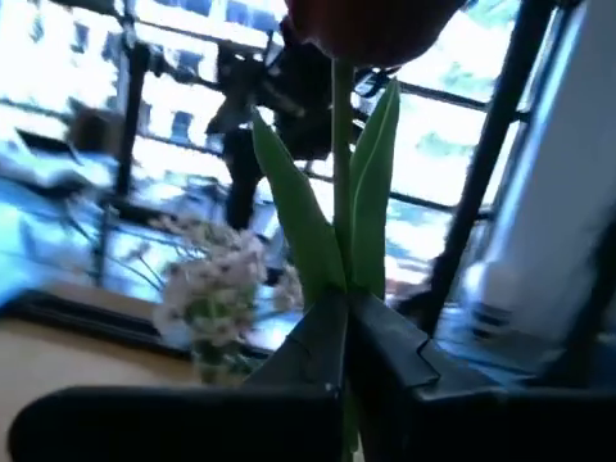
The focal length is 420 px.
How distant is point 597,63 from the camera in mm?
2811

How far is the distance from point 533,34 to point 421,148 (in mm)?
2864

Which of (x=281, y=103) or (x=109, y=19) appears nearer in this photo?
(x=281, y=103)

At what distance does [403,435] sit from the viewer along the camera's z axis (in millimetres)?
61

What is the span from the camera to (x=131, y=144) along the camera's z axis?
1.096 metres

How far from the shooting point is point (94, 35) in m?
3.180

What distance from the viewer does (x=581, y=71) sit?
111.57 inches

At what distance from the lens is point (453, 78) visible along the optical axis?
3.174 m

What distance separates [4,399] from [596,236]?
11.808 feet

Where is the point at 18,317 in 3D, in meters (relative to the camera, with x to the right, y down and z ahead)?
(-0.521, 0.156, 0.739)

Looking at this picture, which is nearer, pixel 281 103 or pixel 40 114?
pixel 281 103

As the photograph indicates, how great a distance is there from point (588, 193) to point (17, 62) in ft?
14.338

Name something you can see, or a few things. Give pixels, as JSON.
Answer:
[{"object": "leaves", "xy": [303, 220]}, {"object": "dark red tulip", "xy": [371, 23]}]

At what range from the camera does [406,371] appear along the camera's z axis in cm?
6.4

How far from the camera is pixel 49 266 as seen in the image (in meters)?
2.894

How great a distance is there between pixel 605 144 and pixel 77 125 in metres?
3.979

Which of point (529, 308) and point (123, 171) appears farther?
point (529, 308)

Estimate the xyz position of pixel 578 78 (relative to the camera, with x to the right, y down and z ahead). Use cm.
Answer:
(186.4, -105.0, 284.9)
